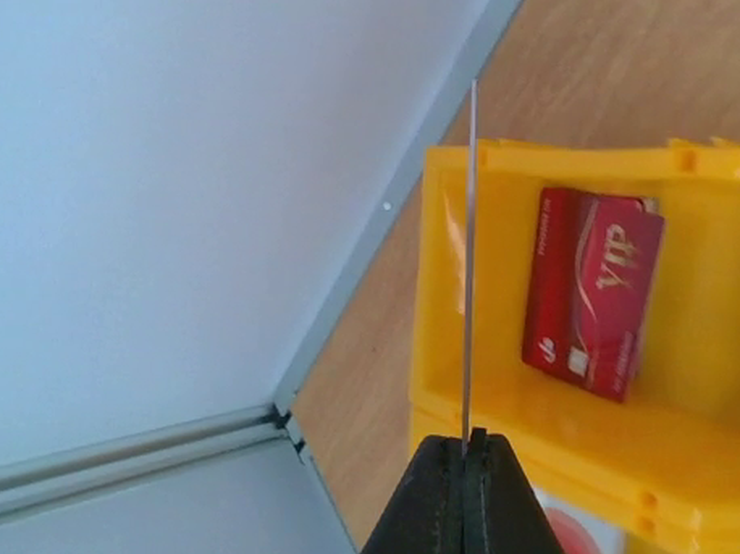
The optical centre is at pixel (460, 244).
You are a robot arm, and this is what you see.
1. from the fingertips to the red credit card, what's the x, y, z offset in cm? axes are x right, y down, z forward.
(6.1, -3.2, 18.8)
